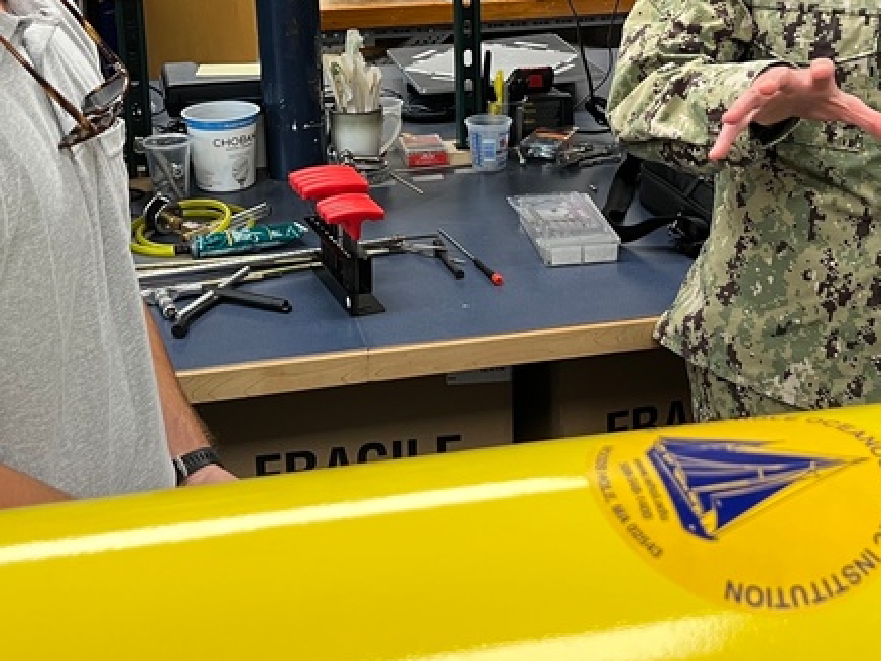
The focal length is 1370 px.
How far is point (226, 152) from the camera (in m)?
2.445
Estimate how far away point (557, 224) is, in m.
2.174
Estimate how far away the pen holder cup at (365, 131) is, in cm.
256.6
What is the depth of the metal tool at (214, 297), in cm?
198.1
